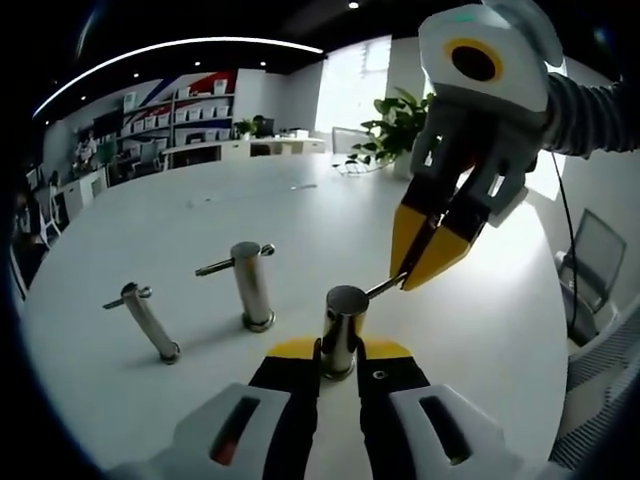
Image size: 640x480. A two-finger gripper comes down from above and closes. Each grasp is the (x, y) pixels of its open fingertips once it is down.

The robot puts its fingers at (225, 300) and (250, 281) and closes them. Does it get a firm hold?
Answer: No

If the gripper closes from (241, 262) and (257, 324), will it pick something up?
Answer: Yes

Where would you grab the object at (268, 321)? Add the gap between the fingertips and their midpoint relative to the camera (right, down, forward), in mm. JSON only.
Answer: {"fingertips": [[193, 321], [278, 266]], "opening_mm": 76, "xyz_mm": [-62, 31, 128]}

